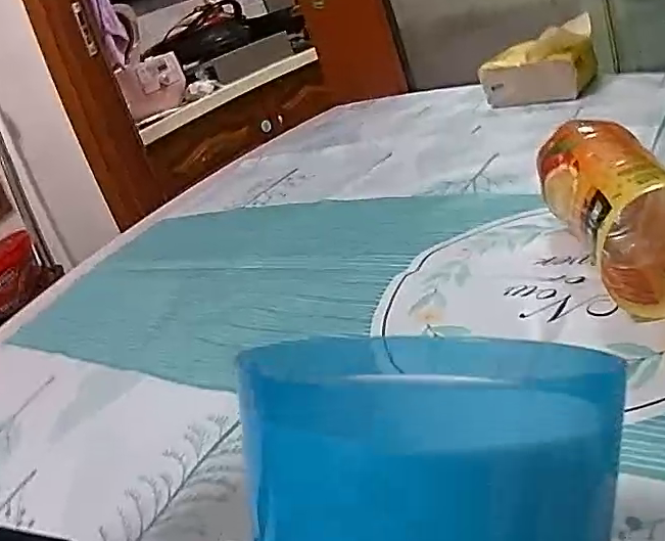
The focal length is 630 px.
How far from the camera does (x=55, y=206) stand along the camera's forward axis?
1661 mm

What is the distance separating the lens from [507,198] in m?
0.412

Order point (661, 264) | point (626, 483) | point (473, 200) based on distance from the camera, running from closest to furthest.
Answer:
point (626, 483) < point (661, 264) < point (473, 200)

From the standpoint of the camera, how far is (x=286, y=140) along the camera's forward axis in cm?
81.8

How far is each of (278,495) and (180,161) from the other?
5.166ft

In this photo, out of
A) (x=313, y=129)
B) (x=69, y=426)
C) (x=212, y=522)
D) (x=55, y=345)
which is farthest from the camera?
(x=313, y=129)

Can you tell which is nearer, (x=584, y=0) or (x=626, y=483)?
(x=626, y=483)

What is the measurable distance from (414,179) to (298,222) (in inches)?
3.92

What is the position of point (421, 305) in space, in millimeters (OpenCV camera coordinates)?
(46, 18, 324)

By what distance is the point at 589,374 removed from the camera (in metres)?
0.091

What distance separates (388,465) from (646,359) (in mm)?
187

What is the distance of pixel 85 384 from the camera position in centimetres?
38.6

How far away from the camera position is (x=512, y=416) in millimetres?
84

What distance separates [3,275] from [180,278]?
107.6 centimetres

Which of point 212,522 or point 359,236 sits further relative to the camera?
point 359,236

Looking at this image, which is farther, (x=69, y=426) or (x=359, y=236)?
(x=359, y=236)

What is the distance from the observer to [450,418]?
8.4cm

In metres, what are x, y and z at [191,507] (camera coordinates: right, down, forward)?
(-0.061, 0.095, 0.242)

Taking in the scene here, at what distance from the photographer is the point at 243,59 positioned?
1816 mm

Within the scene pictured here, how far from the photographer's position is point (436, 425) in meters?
0.083

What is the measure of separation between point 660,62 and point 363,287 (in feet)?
1.841

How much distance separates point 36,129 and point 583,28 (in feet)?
4.600

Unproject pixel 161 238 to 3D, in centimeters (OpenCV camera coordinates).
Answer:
(-17.1, -3.6, 61.3)
